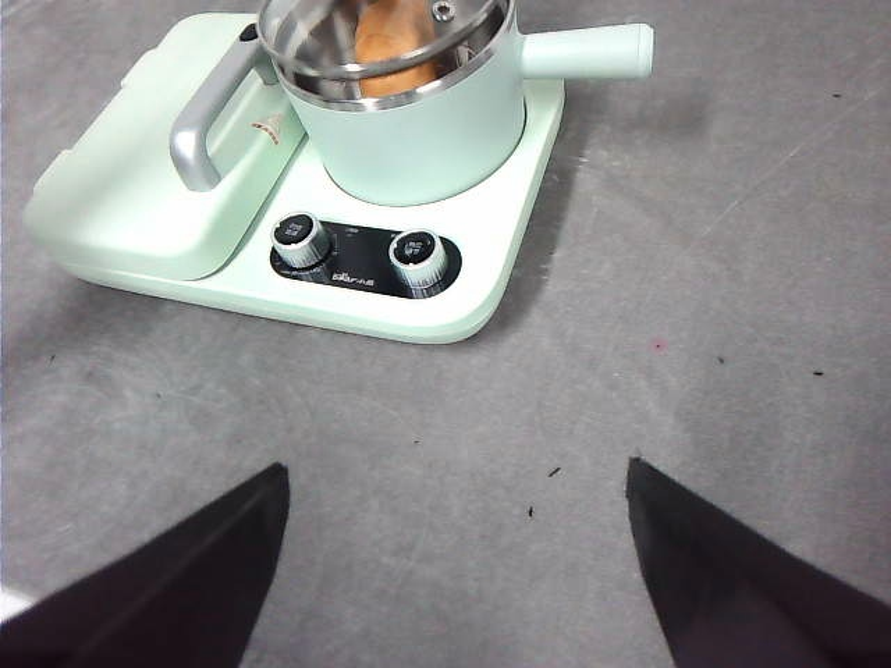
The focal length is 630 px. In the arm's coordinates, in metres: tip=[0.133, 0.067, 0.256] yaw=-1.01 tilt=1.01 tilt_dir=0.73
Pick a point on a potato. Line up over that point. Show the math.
Potato: pixel (396, 39)
Going straight down, the gripper lands at: (576, 666)
Offset right in the picture ≈ -0.063 m
Offset up in the picture ≈ 0.319 m
Picture right, in the arm's axes = (cos(yaw), sin(yaw)) = (cos(-1.01), sin(-1.01)) = (0.532, -0.847)
Picture up, in the arm's axes = (-sin(yaw), cos(yaw)) = (0.847, 0.532)
Move = offset right · picture right + offset up · picture up = -0.063 · (0.532, -0.847) + 0.319 · (0.847, 0.532) = (0.237, 0.223) m
Goal = tip + move = (0.133, 0.067) + (0.237, 0.223) = (0.370, 0.290) m
Distance to move = √(0.237² + 0.223²) = 0.325 m
Lined up before moving (within 0.02 m)? 0.325 ≥ 0.02, so no
